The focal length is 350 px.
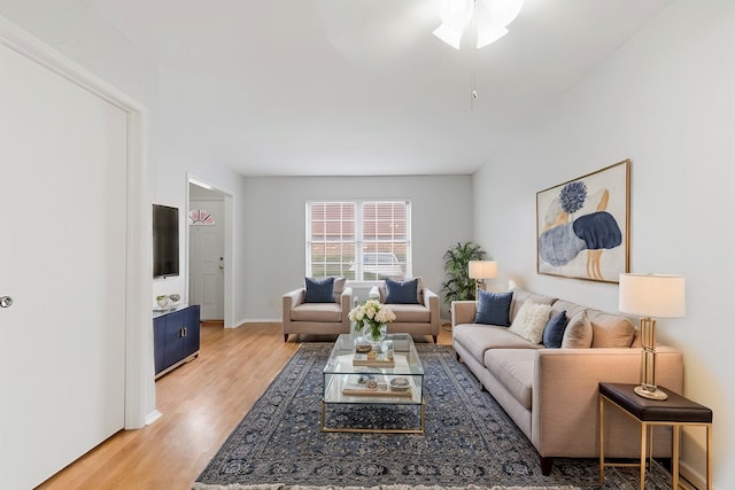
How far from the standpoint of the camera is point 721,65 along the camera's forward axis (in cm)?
172

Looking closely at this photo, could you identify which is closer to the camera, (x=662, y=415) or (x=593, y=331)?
(x=662, y=415)

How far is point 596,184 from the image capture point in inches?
107

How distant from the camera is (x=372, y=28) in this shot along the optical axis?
2.12 meters

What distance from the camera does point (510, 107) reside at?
3.32 metres

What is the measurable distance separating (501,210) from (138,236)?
4197 millimetres

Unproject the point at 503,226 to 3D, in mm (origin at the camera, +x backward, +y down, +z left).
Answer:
(-4781, -249, -1842)

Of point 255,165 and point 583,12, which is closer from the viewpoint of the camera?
point 583,12

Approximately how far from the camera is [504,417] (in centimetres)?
263

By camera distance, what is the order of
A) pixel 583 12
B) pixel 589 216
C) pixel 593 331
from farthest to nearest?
pixel 589 216, pixel 593 331, pixel 583 12

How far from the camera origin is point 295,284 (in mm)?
6180

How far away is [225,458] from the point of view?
2.11 metres

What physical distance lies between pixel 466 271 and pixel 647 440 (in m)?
3.91

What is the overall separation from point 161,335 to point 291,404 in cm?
153

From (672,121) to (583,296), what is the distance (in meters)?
1.44

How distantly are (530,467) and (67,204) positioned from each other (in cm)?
306

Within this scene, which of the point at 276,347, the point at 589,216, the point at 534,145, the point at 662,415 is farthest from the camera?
the point at 276,347

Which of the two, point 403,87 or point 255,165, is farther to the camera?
point 255,165

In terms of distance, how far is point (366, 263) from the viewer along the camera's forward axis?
6266mm

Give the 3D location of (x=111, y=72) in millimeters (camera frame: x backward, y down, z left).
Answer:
(-2232, -1088, 1614)

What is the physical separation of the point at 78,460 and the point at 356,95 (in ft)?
10.4

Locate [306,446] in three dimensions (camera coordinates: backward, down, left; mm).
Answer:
(-2232, 1277, 388)

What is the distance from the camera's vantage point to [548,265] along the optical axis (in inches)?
137
